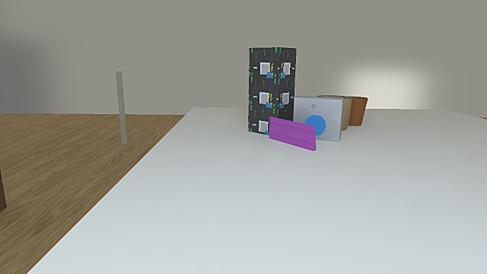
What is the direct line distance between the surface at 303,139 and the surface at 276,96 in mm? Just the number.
142
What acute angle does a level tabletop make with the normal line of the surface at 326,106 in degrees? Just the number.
0
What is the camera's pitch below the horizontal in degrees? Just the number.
13
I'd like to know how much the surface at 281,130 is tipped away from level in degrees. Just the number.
90
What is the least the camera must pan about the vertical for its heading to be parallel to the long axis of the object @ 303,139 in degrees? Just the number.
38
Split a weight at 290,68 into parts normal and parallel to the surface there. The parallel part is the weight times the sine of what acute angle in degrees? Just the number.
90
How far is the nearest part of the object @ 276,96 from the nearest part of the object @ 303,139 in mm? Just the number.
14
